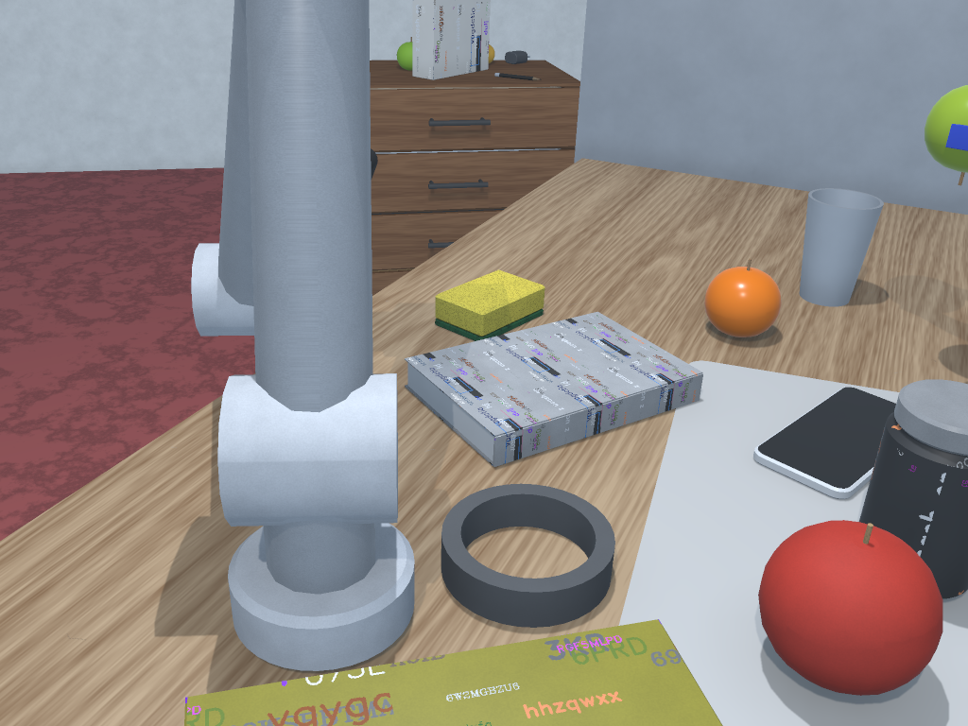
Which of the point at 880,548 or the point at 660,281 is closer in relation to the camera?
the point at 880,548

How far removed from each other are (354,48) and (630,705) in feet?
0.96

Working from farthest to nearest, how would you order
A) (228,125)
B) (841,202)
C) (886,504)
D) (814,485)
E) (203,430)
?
(841,202)
(203,430)
(814,485)
(228,125)
(886,504)

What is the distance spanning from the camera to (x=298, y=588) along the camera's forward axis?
0.45 m

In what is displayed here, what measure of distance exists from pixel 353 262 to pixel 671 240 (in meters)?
0.69

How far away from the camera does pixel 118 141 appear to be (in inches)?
139.64

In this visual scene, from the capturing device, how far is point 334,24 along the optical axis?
399 millimetres

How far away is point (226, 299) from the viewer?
684 millimetres

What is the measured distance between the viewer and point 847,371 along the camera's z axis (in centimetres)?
76.3

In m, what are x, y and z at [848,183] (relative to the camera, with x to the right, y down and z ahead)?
(0.481, -0.237, 1.213)

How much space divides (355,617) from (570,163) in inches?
66.30

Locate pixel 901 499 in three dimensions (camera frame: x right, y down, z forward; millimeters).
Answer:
(223, 73, 491)

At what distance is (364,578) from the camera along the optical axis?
46.3 cm

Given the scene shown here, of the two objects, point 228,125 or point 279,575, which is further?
point 228,125

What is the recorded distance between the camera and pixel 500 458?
0.62 meters

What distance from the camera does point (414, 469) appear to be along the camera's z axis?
2.013 ft

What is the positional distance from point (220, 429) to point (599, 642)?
0.19 metres

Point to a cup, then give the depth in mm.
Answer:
(836, 243), 852 mm
